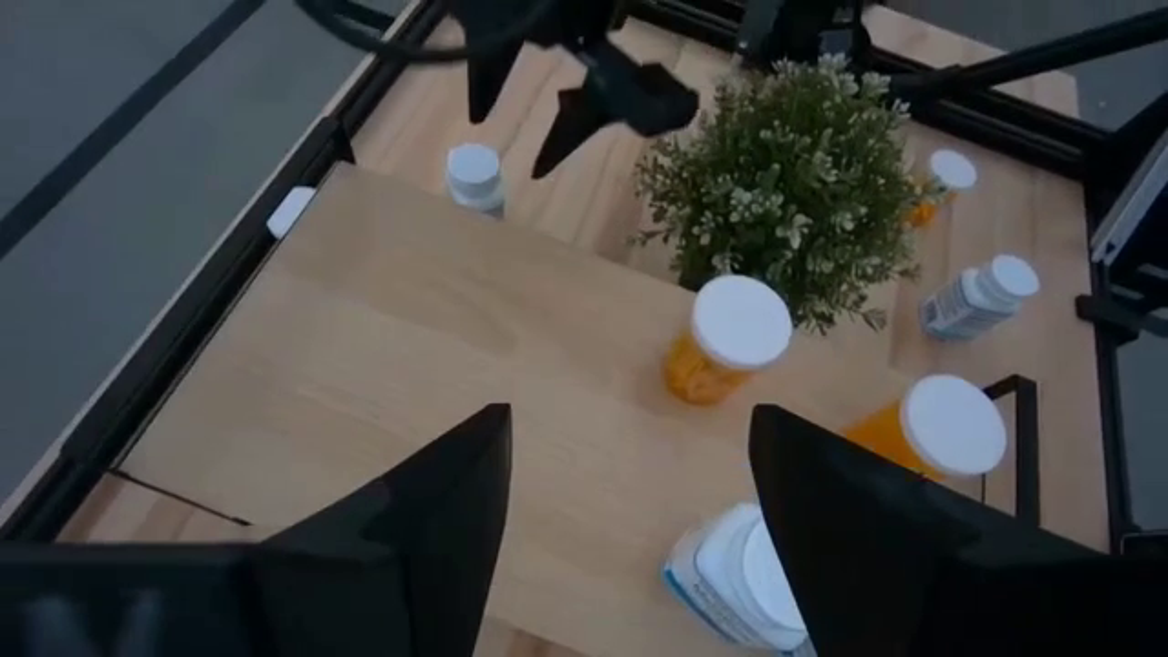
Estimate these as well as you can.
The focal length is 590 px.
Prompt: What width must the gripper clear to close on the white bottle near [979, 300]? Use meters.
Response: 0.052 m

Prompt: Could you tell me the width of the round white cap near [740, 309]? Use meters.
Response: 0.044 m

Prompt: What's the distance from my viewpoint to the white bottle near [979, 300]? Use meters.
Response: 0.488 m

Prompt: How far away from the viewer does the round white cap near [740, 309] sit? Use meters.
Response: 0.266 m

